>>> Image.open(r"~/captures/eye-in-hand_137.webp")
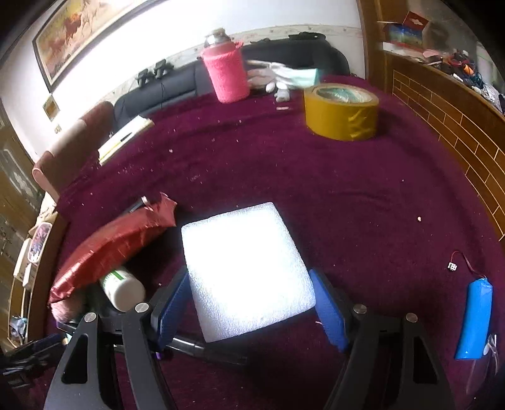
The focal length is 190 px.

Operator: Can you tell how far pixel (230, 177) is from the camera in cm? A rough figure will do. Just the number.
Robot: 22
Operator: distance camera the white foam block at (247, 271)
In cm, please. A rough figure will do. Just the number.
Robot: 11
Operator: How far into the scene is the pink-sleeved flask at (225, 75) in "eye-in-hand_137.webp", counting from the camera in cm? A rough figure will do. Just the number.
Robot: 33
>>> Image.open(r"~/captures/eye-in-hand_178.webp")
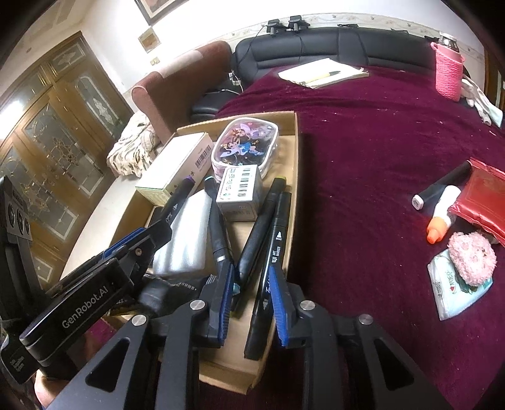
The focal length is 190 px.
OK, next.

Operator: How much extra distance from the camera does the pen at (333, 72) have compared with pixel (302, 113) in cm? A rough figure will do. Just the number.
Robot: 6
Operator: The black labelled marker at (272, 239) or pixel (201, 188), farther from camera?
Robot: pixel (201, 188)
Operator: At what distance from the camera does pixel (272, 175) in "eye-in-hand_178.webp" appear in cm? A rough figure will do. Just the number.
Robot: 22
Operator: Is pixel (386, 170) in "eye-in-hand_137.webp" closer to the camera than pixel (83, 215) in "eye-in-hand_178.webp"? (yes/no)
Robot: Yes.
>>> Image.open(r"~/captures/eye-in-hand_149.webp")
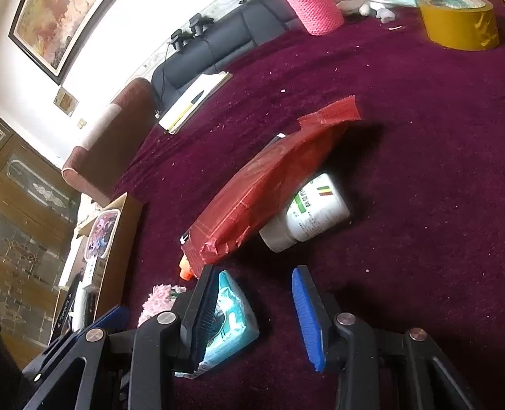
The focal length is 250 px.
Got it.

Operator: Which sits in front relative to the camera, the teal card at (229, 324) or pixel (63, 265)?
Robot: teal card at (229, 324)
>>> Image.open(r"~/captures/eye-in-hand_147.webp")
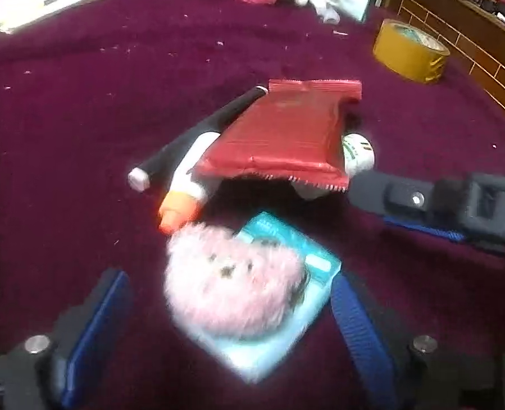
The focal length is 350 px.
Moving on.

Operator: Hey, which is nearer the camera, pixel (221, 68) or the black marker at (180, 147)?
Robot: black marker at (180, 147)
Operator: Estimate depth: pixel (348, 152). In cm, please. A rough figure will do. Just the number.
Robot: 22
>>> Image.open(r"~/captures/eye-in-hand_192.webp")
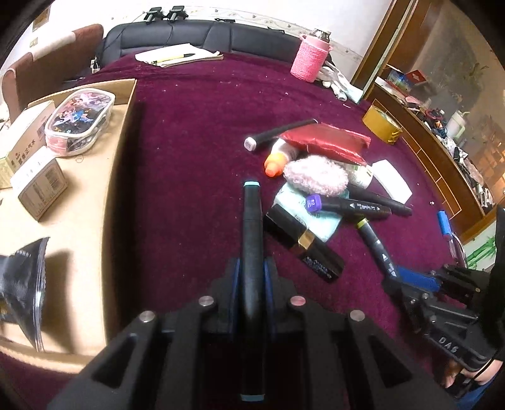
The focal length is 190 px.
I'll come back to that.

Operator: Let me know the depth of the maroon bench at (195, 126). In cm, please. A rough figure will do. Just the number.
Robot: 20
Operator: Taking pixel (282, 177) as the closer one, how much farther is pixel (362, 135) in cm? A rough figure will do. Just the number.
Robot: 5
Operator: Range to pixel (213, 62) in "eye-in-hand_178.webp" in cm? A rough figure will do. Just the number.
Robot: 116
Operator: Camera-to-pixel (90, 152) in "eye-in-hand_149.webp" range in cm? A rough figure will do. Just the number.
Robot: 120
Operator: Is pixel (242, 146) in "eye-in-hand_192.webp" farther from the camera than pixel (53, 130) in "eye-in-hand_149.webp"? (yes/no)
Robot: No.
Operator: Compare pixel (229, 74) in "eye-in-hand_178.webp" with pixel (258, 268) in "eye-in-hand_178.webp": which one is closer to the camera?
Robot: pixel (258, 268) in "eye-in-hand_178.webp"
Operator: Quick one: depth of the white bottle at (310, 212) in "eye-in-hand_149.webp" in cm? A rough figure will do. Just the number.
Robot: 15
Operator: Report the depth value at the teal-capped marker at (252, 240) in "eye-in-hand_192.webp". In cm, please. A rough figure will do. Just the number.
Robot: 12
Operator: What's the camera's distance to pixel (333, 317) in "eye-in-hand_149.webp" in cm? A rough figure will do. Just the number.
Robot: 8
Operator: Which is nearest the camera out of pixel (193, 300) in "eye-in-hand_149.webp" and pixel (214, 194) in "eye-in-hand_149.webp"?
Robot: pixel (193, 300) in "eye-in-hand_149.webp"
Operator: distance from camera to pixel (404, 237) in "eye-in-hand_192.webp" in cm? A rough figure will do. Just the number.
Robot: 20
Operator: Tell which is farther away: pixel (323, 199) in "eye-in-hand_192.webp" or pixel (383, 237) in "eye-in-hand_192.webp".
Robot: pixel (383, 237) in "eye-in-hand_192.webp"
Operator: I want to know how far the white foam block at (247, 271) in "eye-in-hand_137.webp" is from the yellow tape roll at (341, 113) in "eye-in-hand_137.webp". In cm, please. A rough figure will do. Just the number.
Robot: 21
